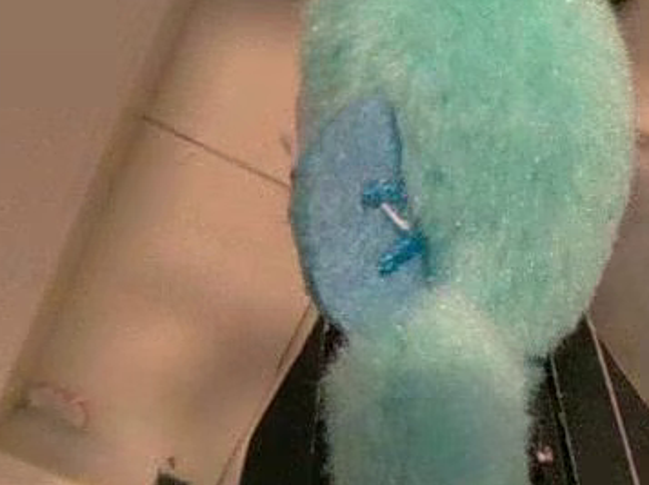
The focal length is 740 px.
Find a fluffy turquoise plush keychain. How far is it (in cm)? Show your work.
Position in the image: (464, 171)
Edges: (294, 223), (609, 245)
Span in the image = √((609 − 294)² + (245 − 223)²) = 316 px
Actual span ≈ 3.2 cm
Distance = focal length × actual span / span in the image = 740 × 3.2 / 316 = 7.5 cm
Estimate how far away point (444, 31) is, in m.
0.073
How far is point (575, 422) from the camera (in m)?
0.074
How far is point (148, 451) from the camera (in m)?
0.861
